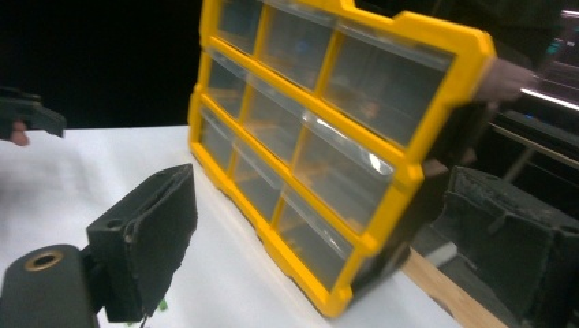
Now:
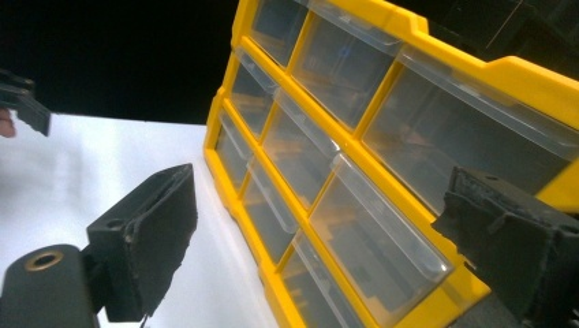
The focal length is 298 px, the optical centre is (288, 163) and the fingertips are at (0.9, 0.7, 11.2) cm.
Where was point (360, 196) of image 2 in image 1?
[327, 138]
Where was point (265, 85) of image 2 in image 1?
[237, 72]
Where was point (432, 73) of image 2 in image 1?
[360, 34]
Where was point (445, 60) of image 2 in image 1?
[368, 23]
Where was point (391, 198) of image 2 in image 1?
[349, 134]
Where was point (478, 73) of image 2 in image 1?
[389, 27]
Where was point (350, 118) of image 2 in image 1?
[310, 83]
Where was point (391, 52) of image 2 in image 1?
[331, 25]
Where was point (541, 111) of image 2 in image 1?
[429, 44]
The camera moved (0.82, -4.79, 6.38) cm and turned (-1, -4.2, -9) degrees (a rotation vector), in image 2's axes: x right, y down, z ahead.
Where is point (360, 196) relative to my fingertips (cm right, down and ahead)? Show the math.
Match in image 1: (327, 138)
Lens distortion: small
With the camera's turn undone = (327, 138) rotated by (1, 4.2, 9) degrees = (353, 141)
Shift in y = 141 - 196 = -55 px
Pixels from centre = 141 - 163 = -22 px
Depth = (focal length × move down - pixels from centre × move ahead) / shift = (298 × (-4.79) - (-22) × 6.38) / (-55) = (-1427.42 - (-140.36)) / (-55) = -1287.06 / (-55) = 23.4 cm
Right of the camera = (x - centre x) × depth / focal length = (360 - 288) × 23.4 / 298 = 5.7 cm
Down from the camera = (y - centre y) × depth / focal length = (196 - 163) × 23.4 / 298 = 2.6 cm
From the fingertips = (right, down, depth) - fingertips = (5.7, 2.6, 23.4) - (0.9, 0.7, 11.2) = (4.8, 1.9, 12.2) cm
Between the fingers? no
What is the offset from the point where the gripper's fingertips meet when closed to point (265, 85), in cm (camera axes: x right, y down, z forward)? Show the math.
Match in image 1: (237, 72)
Lens distortion: small
With the camera's turn undone = (237, 72) rotated by (1, 4.2, 9) degrees = (274, 62)
Shift in y = 62 - 85 = -23 px
Pixels from centre = 62 - 163 = -101 px
Depth = (focal length × move down - pixels from centre × move ahead) / shift = (298 × (-4.79) - (-101) × 6.38) / (-23) = (-1427.42 - (-644.38)) / (-23) = -783.04 / (-23) = 34.0 cm
Right of the camera = (x - centre x) × depth / focal length = (265 - 288) × 34.0 / 298 = -2.6 cm
Down from the camera = (y - centre y) × depth / focal length = (85 - 163) × 34.0 / 298 = -8.9 cm
From the fingertips = (right, down, depth) - fingertips = (-2.6, -8.9, 34.0) - (0.9, 0.7, 11.2) = (-3.5, -9.6, 22.8) cm
Between the fingers? no
